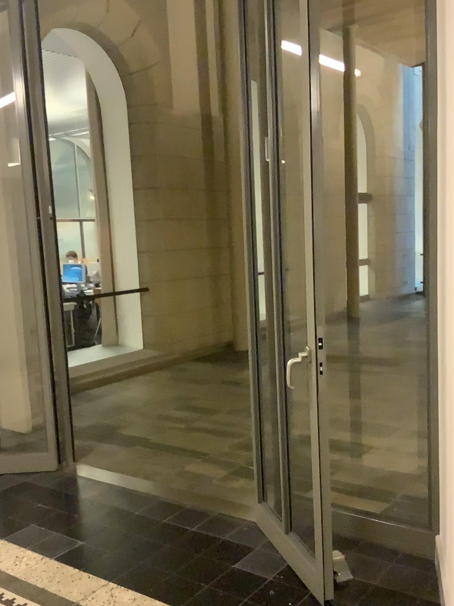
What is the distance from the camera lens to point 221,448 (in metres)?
4.62

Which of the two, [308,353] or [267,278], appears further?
[267,278]

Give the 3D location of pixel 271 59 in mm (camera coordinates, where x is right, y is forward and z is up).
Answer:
(196, 2969, 1083)

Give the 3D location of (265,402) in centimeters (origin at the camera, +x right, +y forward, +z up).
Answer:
(19, 332, -50)

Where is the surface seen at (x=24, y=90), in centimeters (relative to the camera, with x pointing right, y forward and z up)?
(-126, 411, 132)

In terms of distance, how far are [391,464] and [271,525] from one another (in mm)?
1162

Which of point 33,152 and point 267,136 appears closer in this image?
point 267,136

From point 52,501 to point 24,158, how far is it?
213 centimetres

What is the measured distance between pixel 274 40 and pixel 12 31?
201 centimetres

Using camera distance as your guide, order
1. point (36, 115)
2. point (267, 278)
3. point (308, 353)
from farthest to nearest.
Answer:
point (36, 115)
point (267, 278)
point (308, 353)

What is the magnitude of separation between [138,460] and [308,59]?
2.94 metres

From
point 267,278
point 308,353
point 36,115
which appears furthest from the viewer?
point 36,115

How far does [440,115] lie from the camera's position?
2.30 metres

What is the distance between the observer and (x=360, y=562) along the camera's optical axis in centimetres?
297

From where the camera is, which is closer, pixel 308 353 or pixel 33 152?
pixel 308 353

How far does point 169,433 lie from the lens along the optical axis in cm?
496

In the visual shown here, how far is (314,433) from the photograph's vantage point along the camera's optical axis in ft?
8.56

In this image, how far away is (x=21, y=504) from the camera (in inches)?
149

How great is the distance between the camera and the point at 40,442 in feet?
14.9

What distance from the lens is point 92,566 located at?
305 centimetres

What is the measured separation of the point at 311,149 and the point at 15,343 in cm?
275

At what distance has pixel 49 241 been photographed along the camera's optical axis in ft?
13.9

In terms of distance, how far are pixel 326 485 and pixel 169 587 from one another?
84 centimetres
